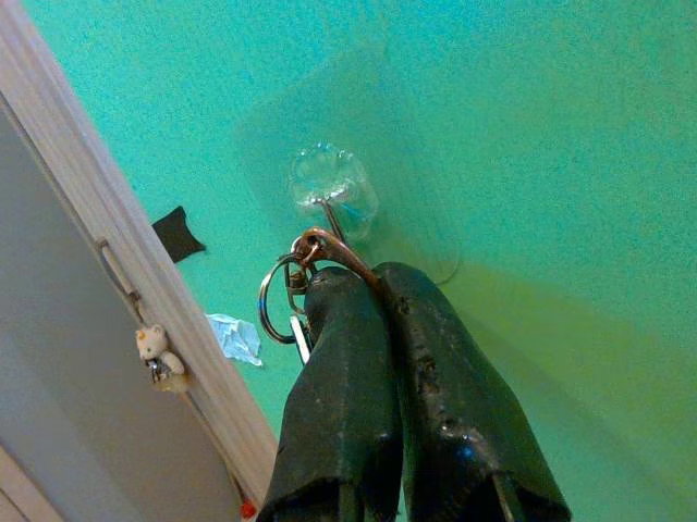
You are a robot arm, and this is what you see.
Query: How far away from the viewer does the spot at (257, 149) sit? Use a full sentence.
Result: The z-distance from the camera to the spot at (257, 149) is 130 millimeters.
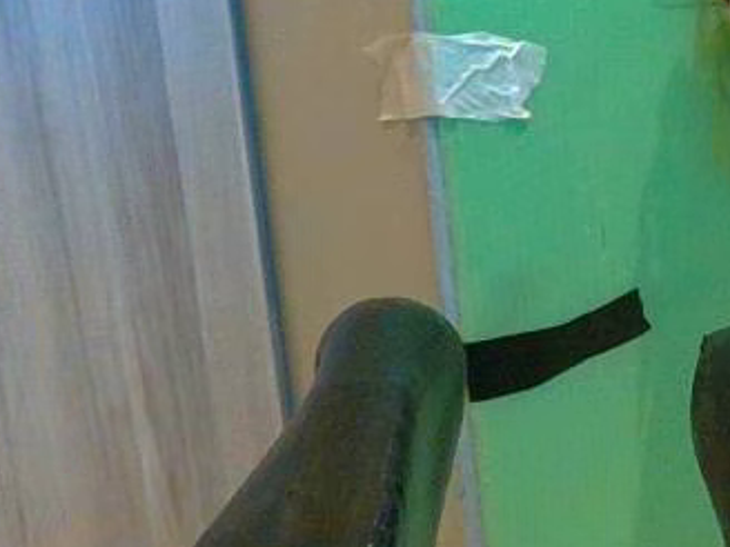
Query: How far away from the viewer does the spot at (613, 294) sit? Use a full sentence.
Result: The z-distance from the camera to the spot at (613, 294) is 225 millimeters.
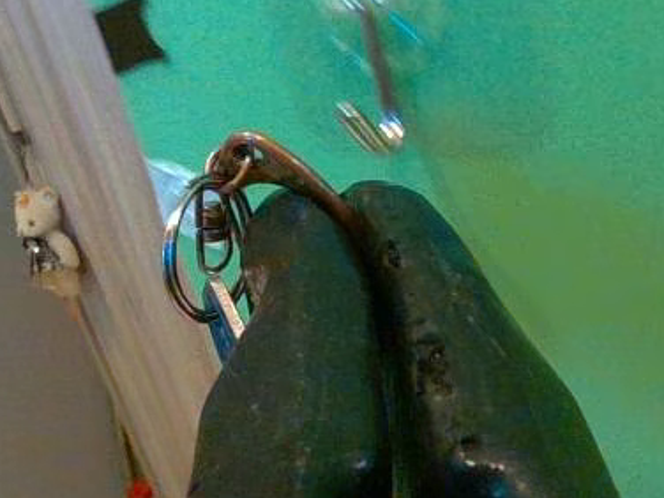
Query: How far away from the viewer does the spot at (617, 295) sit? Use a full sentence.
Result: The z-distance from the camera to the spot at (617, 295) is 134 millimeters.
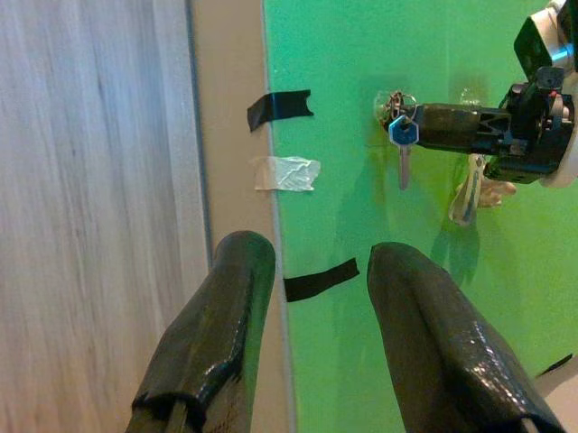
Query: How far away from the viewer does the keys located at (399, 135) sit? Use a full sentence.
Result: The z-distance from the camera to the keys located at (399, 135) is 225 millimeters.
